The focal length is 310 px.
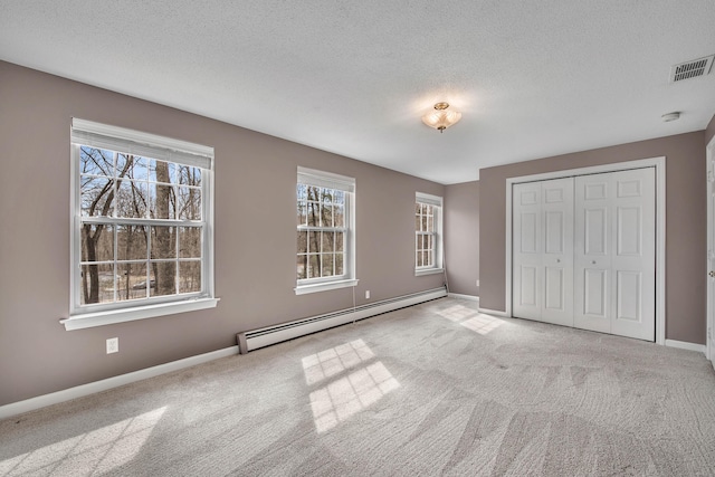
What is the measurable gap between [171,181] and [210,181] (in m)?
0.34

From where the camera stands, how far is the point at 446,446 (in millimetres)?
1855

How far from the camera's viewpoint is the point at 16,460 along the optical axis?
1.74 m

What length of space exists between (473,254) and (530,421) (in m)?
4.39

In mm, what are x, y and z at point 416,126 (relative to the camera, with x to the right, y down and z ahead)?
(631, -1202, 3367)

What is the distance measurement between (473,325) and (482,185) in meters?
2.27

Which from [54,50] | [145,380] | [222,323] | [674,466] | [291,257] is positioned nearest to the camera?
[674,466]

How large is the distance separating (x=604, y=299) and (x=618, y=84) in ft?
9.25

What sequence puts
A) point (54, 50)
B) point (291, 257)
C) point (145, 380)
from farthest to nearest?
point (291, 257) > point (145, 380) > point (54, 50)

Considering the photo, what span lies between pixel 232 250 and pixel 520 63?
3032 mm

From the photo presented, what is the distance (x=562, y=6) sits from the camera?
165cm

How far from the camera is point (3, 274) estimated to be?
216 cm

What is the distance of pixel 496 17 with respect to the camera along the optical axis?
173cm

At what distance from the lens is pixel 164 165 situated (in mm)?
2982

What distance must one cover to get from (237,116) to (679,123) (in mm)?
4534

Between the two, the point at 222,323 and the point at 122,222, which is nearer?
the point at 122,222

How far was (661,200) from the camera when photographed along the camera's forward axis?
3.64 meters

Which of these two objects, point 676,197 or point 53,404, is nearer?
point 53,404

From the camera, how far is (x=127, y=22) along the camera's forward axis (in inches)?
70.9

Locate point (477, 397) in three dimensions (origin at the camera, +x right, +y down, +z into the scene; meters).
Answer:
(0.93, 1.23, 2.43)

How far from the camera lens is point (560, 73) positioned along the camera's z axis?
7.48 ft

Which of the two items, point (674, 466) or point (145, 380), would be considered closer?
point (674, 466)

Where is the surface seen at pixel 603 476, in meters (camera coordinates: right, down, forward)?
(1.28, 1.23, 1.62)
